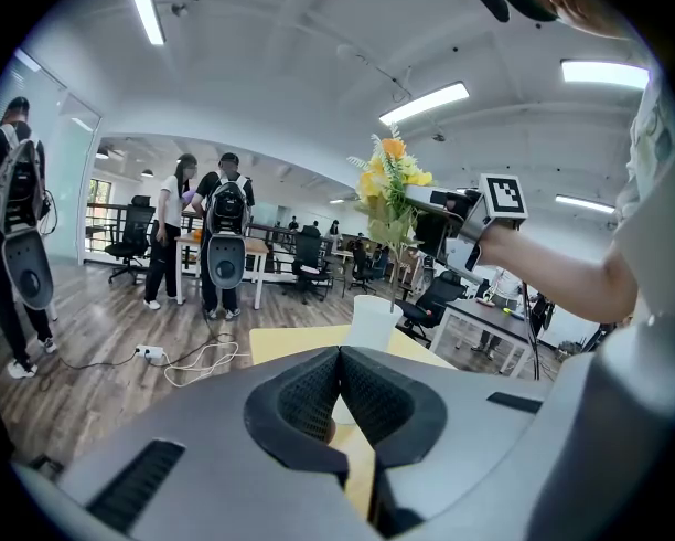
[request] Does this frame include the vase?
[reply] Yep
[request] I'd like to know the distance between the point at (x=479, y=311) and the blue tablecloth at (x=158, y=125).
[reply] Not in this picture
